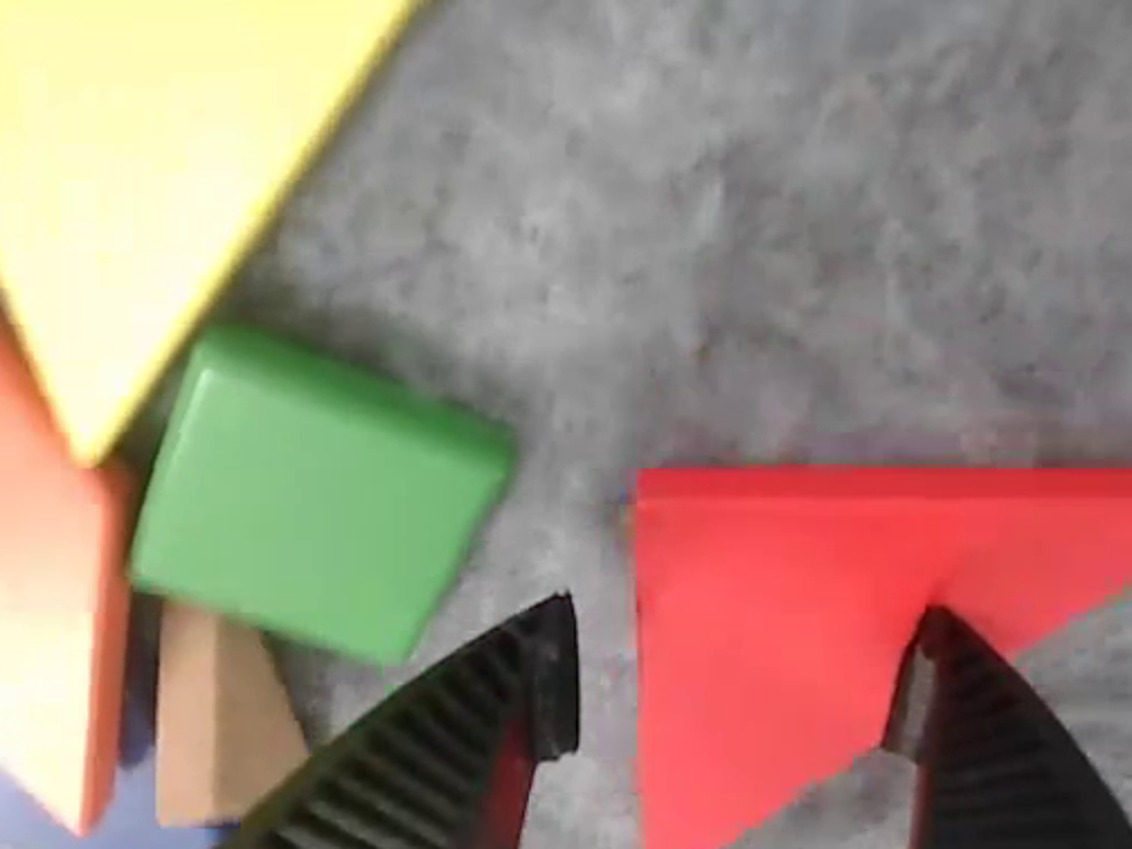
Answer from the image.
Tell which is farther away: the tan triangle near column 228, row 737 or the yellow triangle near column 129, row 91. tan triangle
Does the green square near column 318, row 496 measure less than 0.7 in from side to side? Nope.
